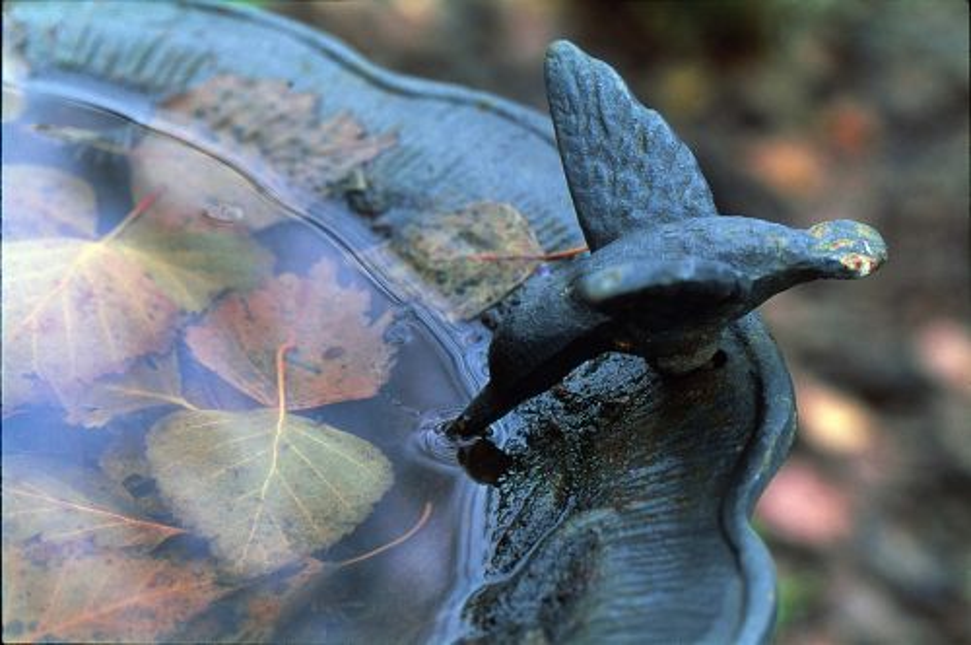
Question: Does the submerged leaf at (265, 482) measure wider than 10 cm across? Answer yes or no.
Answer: no

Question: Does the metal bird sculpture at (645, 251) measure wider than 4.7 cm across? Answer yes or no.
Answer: yes

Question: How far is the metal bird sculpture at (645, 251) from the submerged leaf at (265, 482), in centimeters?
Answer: roughly 10.0 cm

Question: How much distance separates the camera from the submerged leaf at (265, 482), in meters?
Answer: Close to 0.405 m.

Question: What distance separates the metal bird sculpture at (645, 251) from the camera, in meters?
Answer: 0.390 m, roughly.

